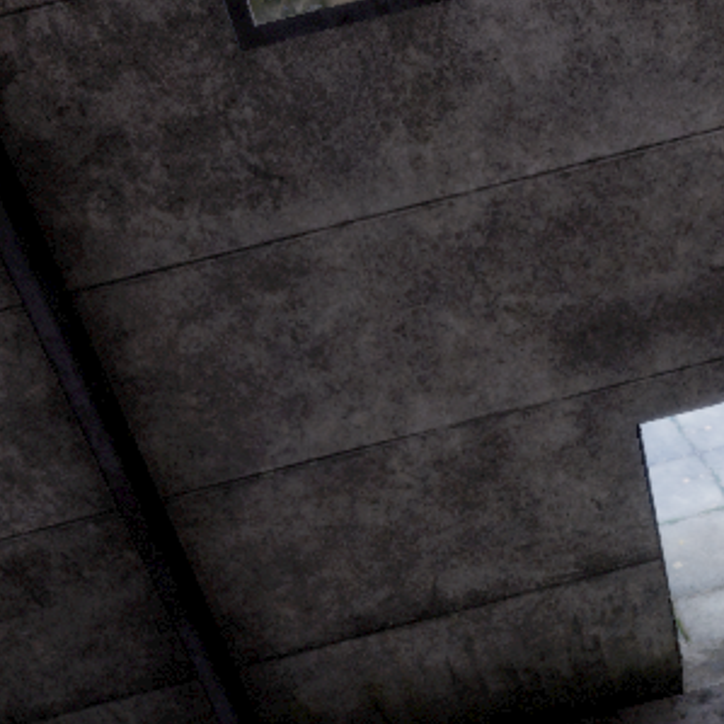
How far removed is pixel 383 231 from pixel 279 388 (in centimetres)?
110

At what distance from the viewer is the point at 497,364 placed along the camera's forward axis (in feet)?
14.6

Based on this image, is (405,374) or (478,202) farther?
(405,374)

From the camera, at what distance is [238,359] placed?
452cm

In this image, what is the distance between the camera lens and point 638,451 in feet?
15.2

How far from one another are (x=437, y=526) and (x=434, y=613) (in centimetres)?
67

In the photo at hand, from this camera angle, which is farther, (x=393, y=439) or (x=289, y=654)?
(x=289, y=654)

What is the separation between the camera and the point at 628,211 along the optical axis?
13.3 feet

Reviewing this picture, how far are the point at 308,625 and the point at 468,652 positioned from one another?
1080 millimetres

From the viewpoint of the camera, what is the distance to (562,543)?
16.1 feet

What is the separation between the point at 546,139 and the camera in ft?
12.9

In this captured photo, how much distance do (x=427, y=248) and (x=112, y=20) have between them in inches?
74.5

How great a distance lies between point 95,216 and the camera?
4248 millimetres

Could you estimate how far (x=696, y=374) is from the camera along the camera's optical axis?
4419mm

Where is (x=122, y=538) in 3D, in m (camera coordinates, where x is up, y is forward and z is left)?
(-1.05, 5.01, 1.39)

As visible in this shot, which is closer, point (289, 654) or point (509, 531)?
point (509, 531)

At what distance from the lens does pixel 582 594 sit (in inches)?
199

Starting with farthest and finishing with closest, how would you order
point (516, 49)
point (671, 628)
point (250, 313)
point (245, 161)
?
point (671, 628) > point (250, 313) > point (245, 161) > point (516, 49)

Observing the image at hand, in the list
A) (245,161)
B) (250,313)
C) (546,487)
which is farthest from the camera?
(546,487)

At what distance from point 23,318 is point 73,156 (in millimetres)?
949

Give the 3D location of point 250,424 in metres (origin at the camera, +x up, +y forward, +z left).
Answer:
(-0.35, 4.68, 0.61)

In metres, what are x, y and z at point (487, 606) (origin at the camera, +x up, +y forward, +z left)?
(-1.60, 5.12, -0.86)

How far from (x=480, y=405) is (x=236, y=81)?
2223mm
